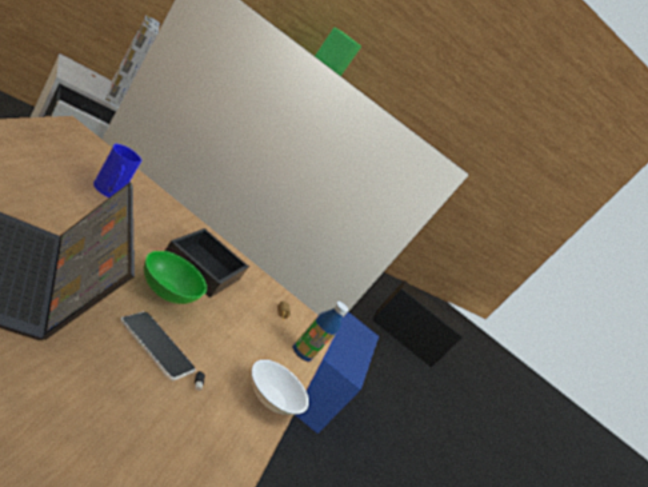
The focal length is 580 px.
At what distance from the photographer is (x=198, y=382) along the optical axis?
41.05 inches

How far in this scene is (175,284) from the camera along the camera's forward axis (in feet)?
4.153

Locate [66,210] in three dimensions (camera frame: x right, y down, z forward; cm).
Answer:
(-57.2, -7.6, 123.0)

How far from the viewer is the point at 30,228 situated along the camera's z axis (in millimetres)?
1075

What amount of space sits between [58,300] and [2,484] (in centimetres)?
34.4

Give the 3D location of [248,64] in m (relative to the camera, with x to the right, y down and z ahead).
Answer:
(-0.231, -0.538, 1.767)

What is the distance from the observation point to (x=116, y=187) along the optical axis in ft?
4.551

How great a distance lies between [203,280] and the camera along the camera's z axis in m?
1.265

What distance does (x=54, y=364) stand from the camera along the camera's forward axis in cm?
86.2

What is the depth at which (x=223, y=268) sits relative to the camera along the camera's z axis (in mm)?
1477

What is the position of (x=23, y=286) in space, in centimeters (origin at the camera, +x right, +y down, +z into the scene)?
(-51.6, 7.2, 93.7)

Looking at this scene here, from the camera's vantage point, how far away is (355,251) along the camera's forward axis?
183.2 cm

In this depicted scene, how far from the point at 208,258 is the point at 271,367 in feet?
1.295

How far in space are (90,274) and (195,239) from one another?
537 millimetres

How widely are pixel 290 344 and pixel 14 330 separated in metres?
0.682

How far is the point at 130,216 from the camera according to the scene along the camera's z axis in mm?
997
